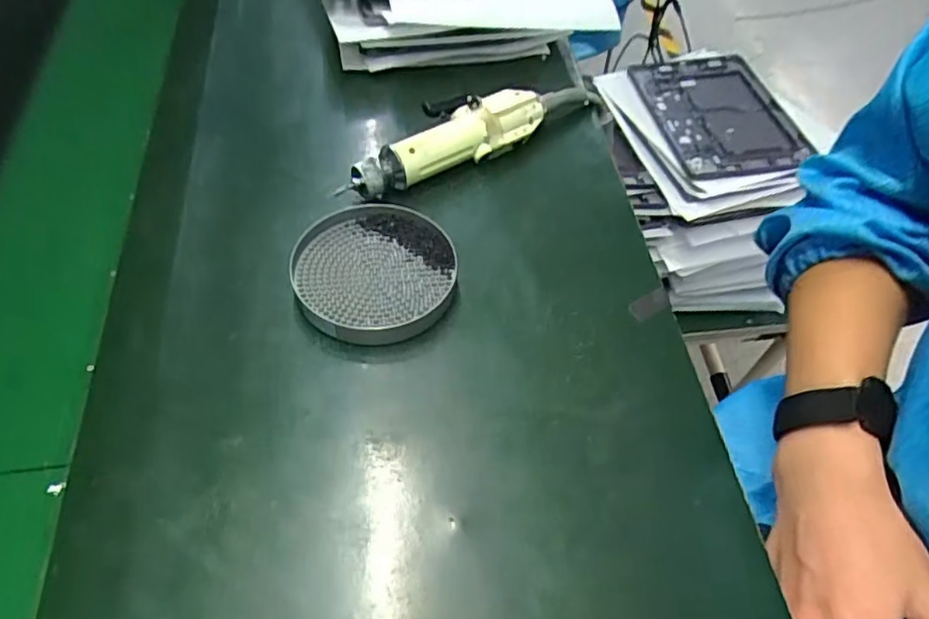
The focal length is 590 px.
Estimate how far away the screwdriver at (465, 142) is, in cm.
47.9
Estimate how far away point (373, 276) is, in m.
0.40
